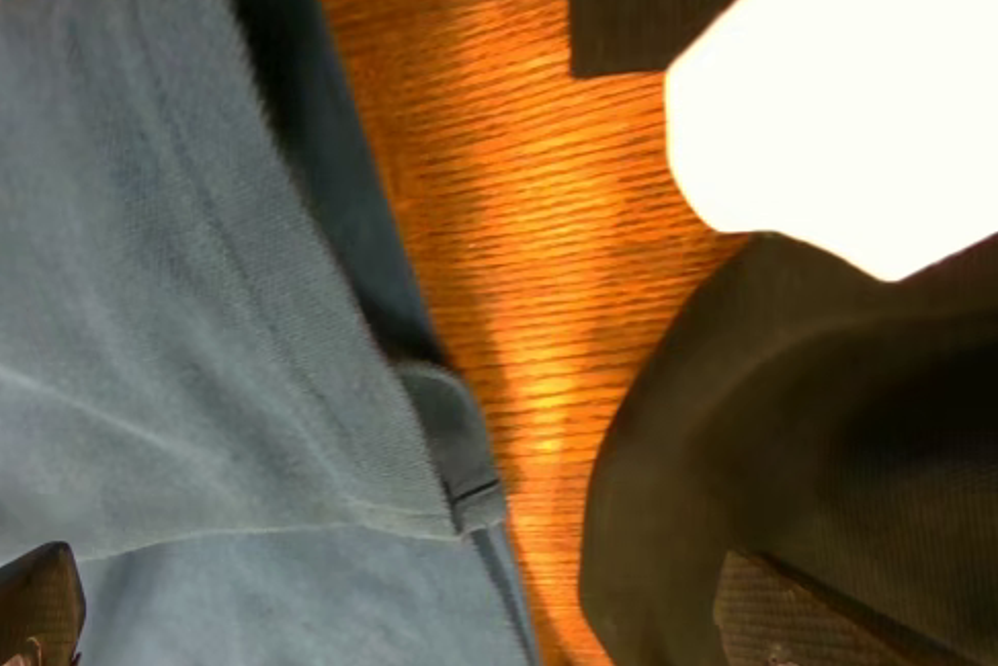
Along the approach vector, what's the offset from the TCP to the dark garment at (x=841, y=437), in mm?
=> 23 mm.
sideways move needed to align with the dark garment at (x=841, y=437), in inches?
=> Right: 2.8 in.
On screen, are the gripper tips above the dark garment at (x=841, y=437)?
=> No.
